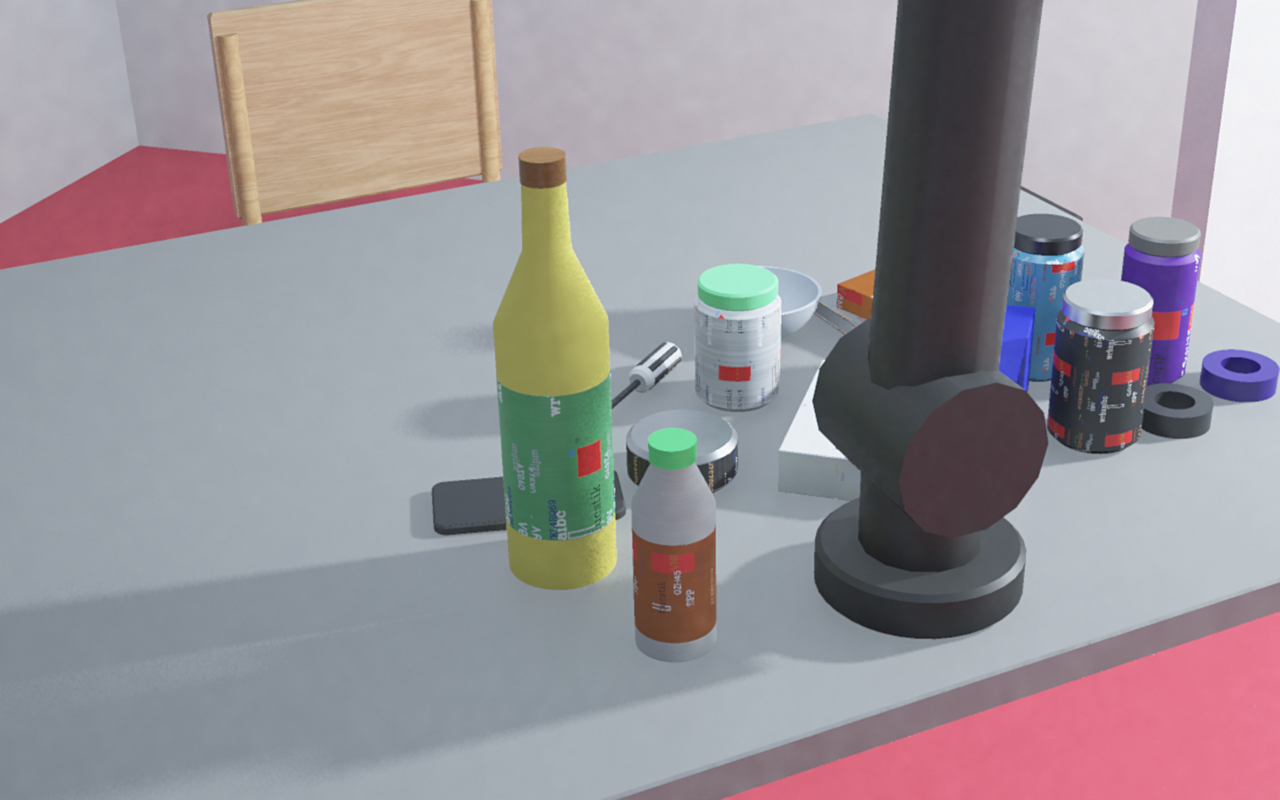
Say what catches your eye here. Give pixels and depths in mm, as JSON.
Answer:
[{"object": "jar", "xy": [1170, 284], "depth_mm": 1403}]

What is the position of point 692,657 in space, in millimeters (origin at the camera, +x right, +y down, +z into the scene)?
(34, 166, 1125)

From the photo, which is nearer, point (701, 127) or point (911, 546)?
point (911, 546)

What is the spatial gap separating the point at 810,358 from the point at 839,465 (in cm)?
24.2

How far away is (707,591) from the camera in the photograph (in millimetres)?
1110

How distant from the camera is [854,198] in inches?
73.02

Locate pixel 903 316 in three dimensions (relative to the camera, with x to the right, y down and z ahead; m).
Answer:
(0.162, -0.051, 1.075)

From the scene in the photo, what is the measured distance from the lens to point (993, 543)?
1.177 meters

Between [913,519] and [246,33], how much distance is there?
5.467ft

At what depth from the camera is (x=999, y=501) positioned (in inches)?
43.94

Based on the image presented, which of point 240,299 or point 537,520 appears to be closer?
point 537,520

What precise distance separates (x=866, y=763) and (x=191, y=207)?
2503 mm

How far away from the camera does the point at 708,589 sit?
111.1 cm

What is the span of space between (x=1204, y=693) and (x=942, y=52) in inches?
64.64

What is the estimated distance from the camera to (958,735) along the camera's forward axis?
233.2 centimetres

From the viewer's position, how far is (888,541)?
1.146 metres

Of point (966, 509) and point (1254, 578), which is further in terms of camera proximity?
point (1254, 578)

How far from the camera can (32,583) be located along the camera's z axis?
48.22 inches
